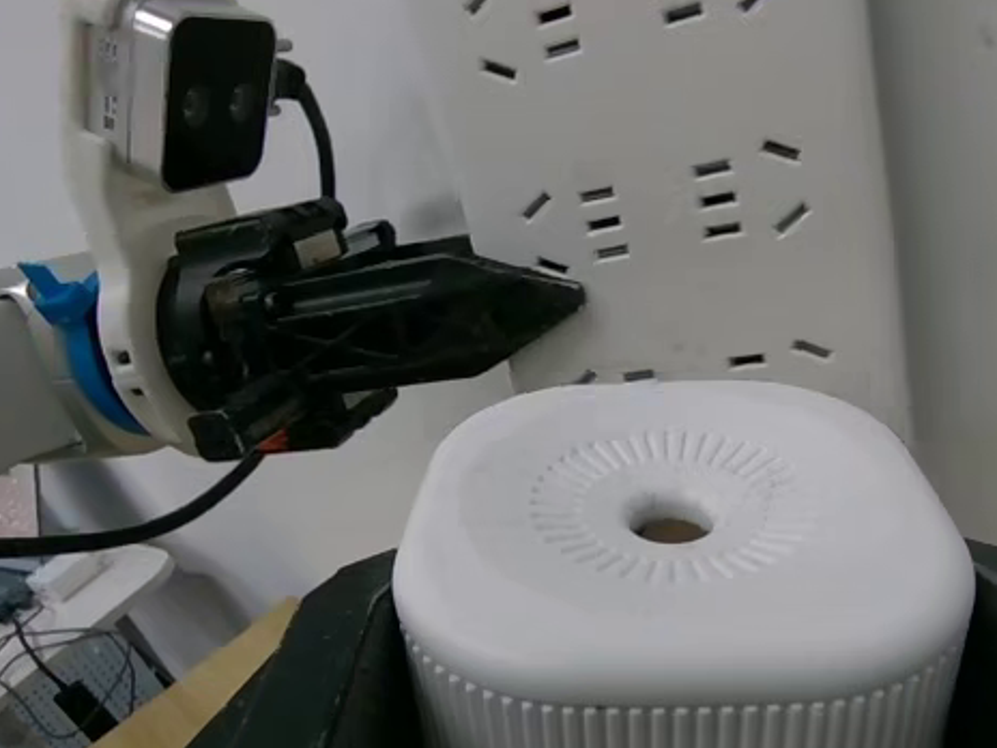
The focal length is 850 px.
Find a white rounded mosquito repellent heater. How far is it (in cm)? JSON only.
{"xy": [684, 598], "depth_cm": 7.3}
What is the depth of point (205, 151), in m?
0.208
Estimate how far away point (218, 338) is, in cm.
21.6
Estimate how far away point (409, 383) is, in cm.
22.1
